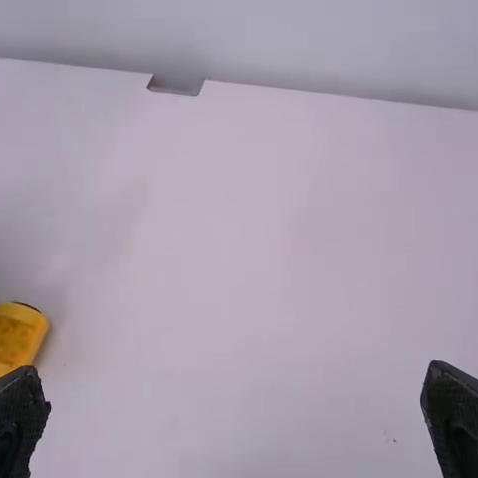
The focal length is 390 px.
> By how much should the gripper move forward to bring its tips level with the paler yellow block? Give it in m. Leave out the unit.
0.158
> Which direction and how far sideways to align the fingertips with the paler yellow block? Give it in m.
left by 0.172
